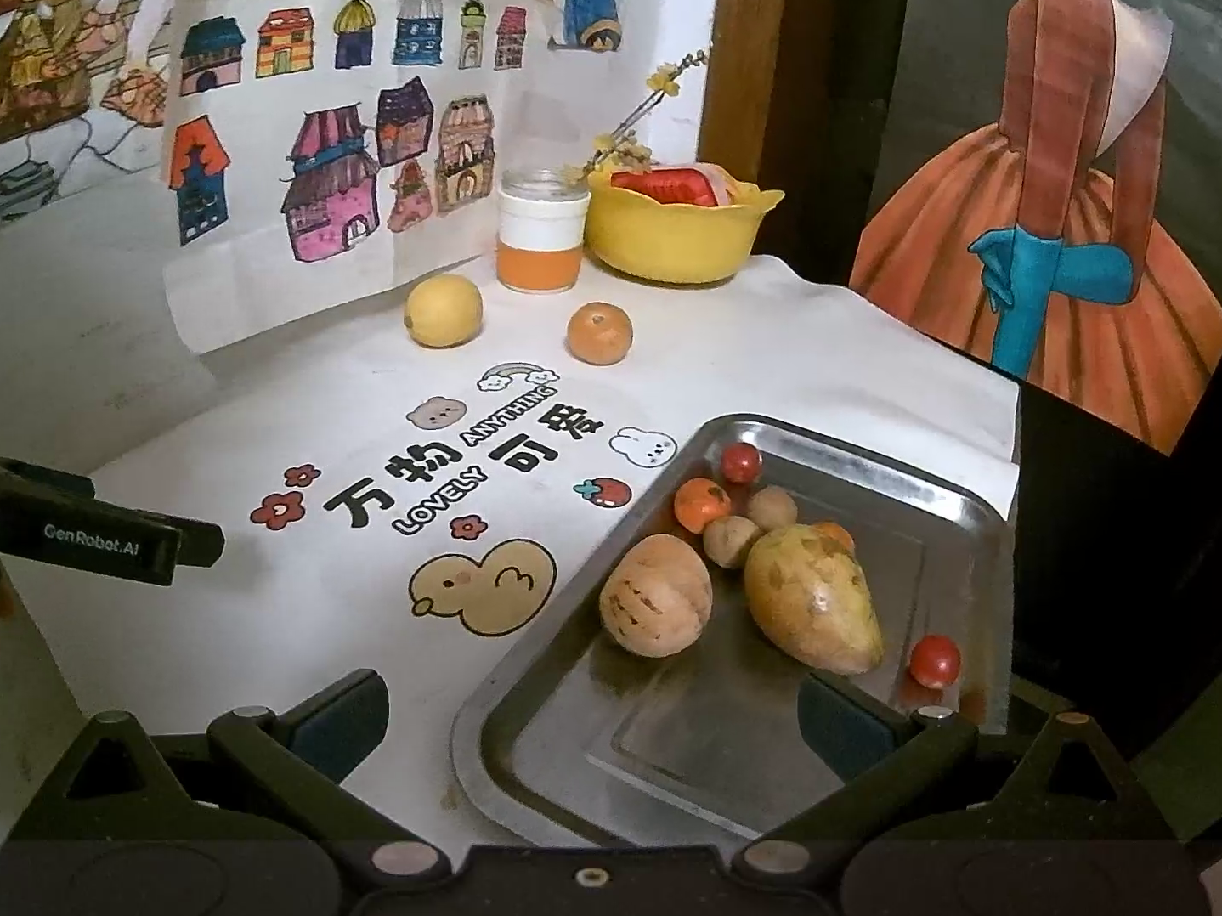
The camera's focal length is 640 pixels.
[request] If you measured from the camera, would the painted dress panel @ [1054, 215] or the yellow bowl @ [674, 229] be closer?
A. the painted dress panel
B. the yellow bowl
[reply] B
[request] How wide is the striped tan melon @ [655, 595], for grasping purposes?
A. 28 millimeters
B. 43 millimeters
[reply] B
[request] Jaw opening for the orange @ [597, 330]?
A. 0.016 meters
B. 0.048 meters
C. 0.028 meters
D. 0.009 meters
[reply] B
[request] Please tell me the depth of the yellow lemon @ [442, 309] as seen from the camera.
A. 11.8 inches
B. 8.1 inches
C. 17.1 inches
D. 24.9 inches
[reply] C
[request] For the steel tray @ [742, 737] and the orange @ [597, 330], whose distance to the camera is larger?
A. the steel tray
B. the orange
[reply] B
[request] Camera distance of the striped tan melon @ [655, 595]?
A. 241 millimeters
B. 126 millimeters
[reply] A
